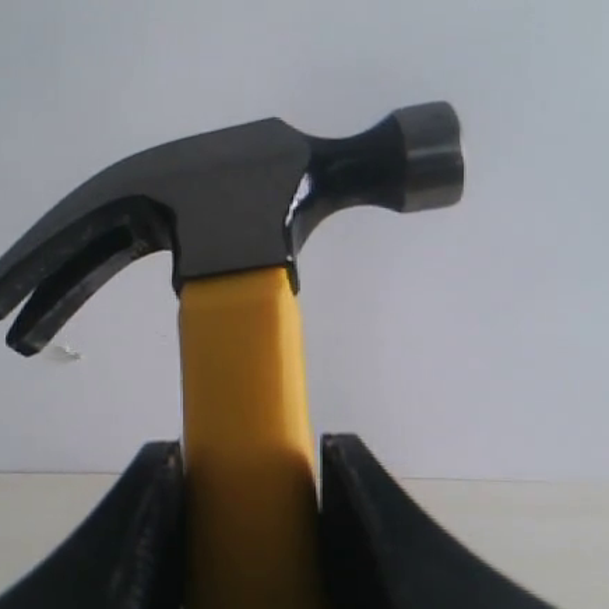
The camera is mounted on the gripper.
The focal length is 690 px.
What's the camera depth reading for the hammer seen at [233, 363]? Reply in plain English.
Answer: 10.7 cm from the camera.
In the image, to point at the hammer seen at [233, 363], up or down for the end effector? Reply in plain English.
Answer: Up, as the camera sees it.
